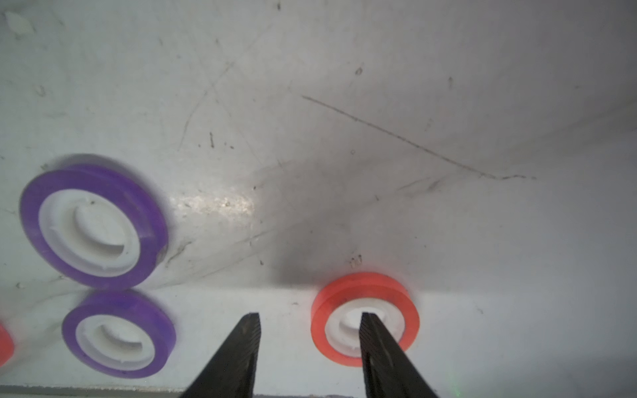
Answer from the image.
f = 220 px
So how far away from us is the spot at 518,181 in this picture? (Unit: centimetres) Answer in JSON.
=> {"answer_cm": 9.2}
Where along the depth axis is the spot at 368,25, counting from the camera? (Unit: centimetres) Answer in JSON.
=> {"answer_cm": 7.3}
Tell me how far into the scene the spot at 180,23 sits, measured from the camera. (Unit: centimetres) Answer in JSON.
=> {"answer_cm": 7.2}
The spot at 94,323 and the spot at 309,129: which one is nearer to the camera? Answer in JSON.
=> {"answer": "spot at 309,129"}
depth from camera for the spot at 401,66
(Unit: centimetres) Answer in JSON.
=> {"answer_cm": 7.7}
What's the as-the-crow-flies distance from the spot at 330,57 to the spot at 180,23? (Unit: centimetres) Answer in JSON.
=> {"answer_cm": 5.0}
From the camera, how far is the spot at 330,57? (Unit: centimetres) Answer in JSON.
=> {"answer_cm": 7.6}
